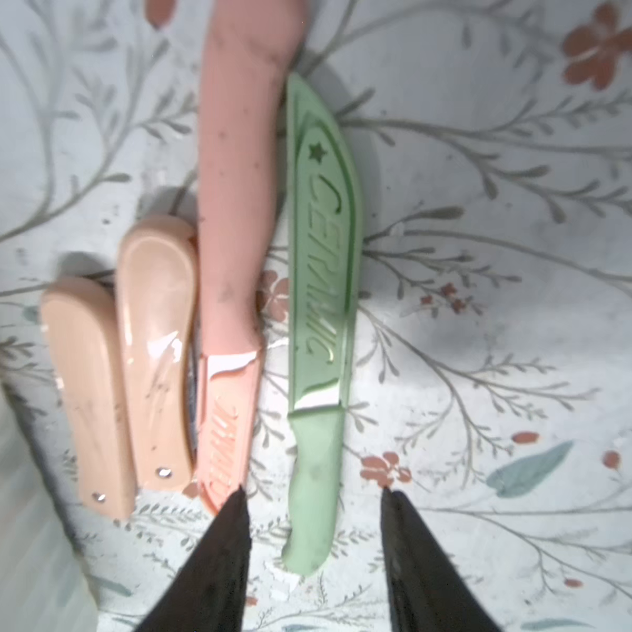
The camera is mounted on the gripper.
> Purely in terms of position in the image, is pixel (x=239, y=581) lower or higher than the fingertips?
lower
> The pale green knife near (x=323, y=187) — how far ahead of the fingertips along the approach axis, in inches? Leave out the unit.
1.1
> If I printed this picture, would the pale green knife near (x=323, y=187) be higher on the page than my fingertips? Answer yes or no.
yes
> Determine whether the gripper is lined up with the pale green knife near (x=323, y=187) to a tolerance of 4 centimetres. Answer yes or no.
no
